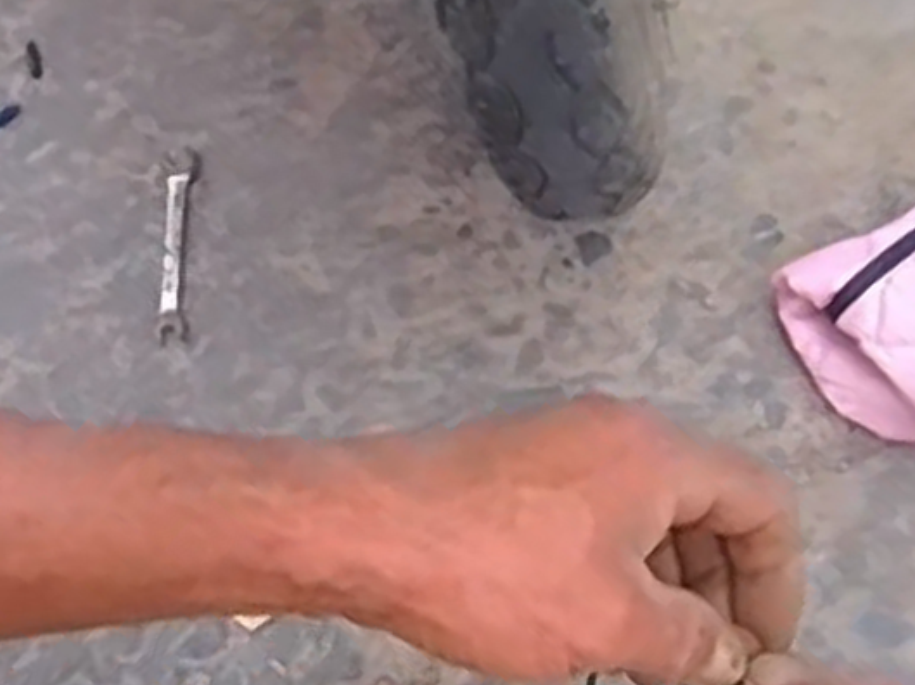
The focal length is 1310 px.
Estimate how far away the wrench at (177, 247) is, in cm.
72.6
